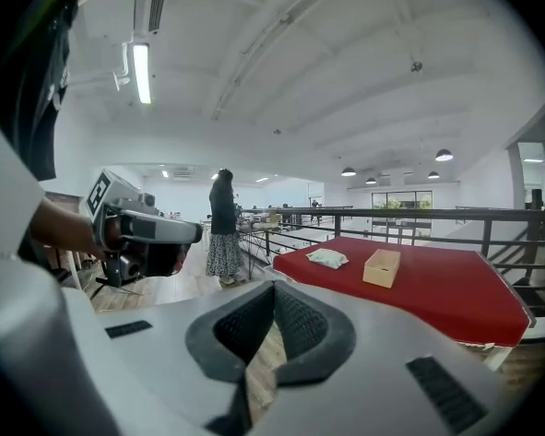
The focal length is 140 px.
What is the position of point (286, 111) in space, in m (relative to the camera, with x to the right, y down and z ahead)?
(0.392, -3.017, 3.324)

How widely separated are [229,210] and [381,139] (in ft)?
19.00

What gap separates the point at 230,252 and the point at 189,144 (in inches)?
120.65

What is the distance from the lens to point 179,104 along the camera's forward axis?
7.721ft

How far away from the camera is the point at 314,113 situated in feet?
10.96

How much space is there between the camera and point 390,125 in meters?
3.09

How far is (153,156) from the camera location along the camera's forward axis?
2.59 metres

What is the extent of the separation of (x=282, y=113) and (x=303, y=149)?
1.86 metres

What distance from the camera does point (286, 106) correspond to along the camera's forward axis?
3.10 meters

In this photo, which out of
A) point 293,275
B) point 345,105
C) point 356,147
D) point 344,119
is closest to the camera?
point 293,275

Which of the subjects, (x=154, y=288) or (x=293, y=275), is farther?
(x=154, y=288)

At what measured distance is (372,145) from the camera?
4.42m

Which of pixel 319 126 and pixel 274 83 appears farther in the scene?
pixel 319 126

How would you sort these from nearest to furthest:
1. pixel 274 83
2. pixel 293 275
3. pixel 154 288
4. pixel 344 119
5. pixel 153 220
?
pixel 153 220
pixel 293 275
pixel 154 288
pixel 274 83
pixel 344 119

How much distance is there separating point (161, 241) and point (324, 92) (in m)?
4.10

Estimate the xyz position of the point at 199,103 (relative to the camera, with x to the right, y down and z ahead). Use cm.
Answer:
(-176.1, -272.7, 249.4)

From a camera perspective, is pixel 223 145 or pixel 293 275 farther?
pixel 223 145

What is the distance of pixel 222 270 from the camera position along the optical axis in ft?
6.25

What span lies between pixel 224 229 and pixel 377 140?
597.8 cm

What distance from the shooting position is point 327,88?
2.34 meters

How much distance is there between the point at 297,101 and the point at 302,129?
1.32 metres

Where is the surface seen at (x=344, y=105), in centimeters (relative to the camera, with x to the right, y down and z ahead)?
(195.1, -302.9, 283.1)

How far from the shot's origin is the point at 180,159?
9.754 ft
